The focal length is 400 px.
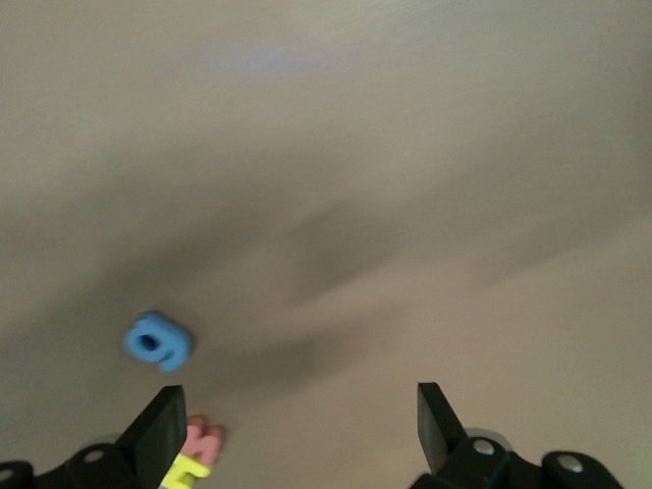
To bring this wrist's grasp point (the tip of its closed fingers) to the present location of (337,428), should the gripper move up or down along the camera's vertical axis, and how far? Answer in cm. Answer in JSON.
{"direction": "down", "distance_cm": 5.7}

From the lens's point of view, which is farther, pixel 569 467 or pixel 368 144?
pixel 368 144

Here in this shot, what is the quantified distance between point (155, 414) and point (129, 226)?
0.343 ft

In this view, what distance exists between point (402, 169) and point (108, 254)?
0.15 metres

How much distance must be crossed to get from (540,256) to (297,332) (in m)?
0.14

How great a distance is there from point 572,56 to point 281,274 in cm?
17.6

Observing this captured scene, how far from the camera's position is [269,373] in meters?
0.23

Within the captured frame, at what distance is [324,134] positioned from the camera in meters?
0.19

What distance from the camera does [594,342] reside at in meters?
0.24

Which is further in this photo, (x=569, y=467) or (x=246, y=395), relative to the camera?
(x=246, y=395)

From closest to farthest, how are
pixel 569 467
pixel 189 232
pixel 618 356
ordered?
1. pixel 569 467
2. pixel 189 232
3. pixel 618 356

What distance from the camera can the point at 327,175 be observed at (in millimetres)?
194

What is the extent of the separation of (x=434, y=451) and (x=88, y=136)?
0.19 m

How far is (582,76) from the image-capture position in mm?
186

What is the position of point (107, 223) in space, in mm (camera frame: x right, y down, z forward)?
(-110, -11, 194)

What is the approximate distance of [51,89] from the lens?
17.1cm

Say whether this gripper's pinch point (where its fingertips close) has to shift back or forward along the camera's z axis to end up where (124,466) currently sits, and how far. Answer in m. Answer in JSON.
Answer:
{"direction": "back", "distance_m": 0.064}

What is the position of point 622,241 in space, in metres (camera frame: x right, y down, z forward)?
(0.166, -0.002, 0.220)

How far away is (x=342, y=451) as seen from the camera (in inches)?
10.23

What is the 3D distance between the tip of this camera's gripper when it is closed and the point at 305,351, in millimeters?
66

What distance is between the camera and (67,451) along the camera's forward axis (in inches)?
9.60

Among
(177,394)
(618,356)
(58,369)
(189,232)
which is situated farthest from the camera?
(618,356)

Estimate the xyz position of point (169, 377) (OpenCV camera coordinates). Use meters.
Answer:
(-0.093, 0.077, 0.229)

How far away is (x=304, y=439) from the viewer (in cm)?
25.4

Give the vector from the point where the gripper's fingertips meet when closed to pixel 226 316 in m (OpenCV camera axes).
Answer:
(-0.045, -0.021, 0.054)

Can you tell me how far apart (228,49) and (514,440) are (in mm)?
295
